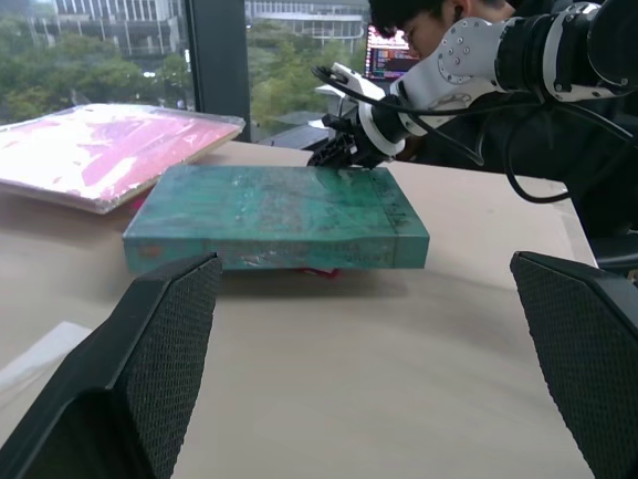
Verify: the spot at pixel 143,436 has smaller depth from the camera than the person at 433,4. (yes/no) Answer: yes
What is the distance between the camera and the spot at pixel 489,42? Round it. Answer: 13 in
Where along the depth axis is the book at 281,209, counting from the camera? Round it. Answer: 15 in
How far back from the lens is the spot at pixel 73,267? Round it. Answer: 16 in
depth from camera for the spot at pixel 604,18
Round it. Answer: 10 in
